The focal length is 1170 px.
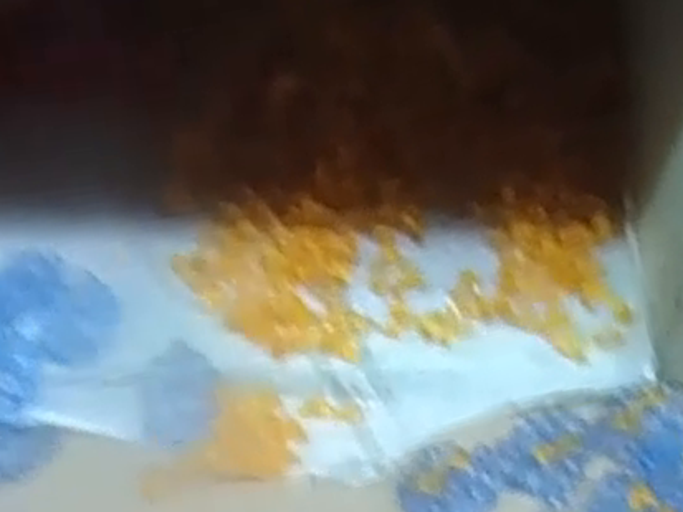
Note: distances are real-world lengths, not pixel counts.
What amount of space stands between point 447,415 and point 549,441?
0.126ft

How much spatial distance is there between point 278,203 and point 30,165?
4.63 inches

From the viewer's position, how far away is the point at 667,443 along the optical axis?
426mm

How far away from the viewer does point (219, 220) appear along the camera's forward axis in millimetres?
475

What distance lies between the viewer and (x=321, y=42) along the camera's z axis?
0.50m

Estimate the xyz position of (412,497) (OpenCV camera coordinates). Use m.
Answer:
(0.026, 0.088, 0.421)

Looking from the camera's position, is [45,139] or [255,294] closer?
[255,294]

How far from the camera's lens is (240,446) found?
1.406 ft

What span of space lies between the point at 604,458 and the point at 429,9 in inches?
8.04

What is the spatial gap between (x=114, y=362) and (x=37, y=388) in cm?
3.2

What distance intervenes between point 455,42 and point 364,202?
82 millimetres

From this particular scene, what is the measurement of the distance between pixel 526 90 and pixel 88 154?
0.19 metres

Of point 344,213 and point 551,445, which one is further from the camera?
point 344,213

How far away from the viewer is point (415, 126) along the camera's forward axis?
0.48m

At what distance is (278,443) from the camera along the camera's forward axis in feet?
1.41

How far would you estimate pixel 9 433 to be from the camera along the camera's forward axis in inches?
17.14

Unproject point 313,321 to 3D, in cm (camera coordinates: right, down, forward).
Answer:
(-1.1, 2.5, 45.0)

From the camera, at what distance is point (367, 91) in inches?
19.23

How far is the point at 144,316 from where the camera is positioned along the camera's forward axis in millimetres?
450

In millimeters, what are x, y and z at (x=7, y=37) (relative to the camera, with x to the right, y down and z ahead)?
(-146, -96, 509)

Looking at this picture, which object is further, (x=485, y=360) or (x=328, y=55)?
(x=328, y=55)
